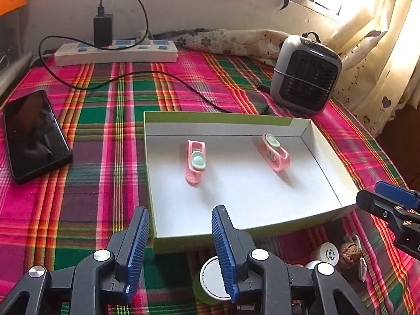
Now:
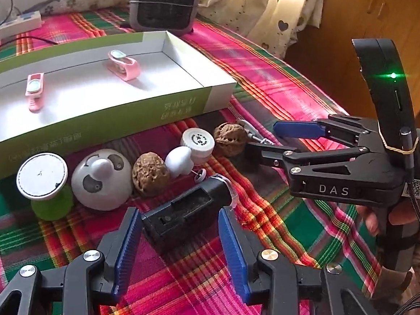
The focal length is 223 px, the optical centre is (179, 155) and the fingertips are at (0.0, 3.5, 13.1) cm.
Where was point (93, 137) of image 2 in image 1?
[257, 238]
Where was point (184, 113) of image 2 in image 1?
[321, 224]
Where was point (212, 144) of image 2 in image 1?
[337, 259]
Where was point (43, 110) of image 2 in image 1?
[202, 187]
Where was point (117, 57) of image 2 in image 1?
[272, 145]
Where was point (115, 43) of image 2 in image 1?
[267, 123]
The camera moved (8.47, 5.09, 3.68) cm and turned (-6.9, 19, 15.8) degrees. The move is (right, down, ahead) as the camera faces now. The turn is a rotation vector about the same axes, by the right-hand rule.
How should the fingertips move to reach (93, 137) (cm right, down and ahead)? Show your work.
In image 1: (257, 238)
Lens distortion: too large to triangulate
Estimated depth ≈ 16.3 cm
Right of the camera ≈ -6.6 cm
Down from the camera ≈ -1.4 cm
From the fingertips = (right, down, depth) - fingertips = (-6.6, -1.4, 16.3) - (0.0, 3.5, 13.1) = (-6.6, -4.9, 3.2) cm
Between the fingers? no
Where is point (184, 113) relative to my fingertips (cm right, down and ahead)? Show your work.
In image 1: (321, 224)
Lens distortion: too large to triangulate
Estimated depth ≈ 20.8 cm
Right of the camera = (x - centre x) * depth / focal length = (184 - 179) * 20.8 / 223 = 0.5 cm
Down from the camera = (y - centre y) * depth / focal length = (113 - 155) * 20.8 / 223 = -3.9 cm
From the fingertips = (right, down, depth) - fingertips = (0.5, -3.9, 20.8) - (0.0, 3.5, 13.1) = (0.5, -7.4, 7.7) cm
Between the fingers? no
